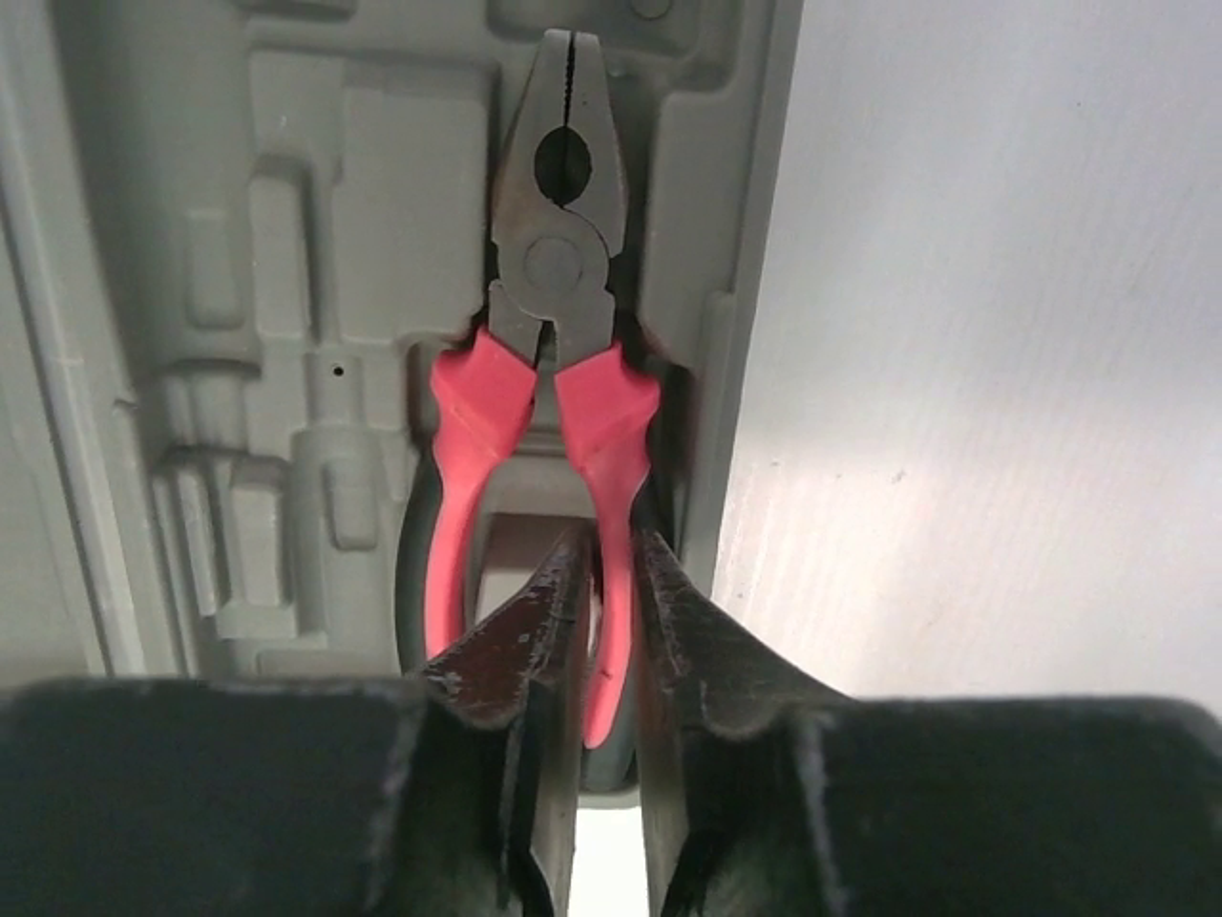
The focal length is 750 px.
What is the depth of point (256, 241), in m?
0.135
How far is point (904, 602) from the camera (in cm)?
19.4
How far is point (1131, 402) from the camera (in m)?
0.174
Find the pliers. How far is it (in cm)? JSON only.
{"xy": [562, 190], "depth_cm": 12.8}
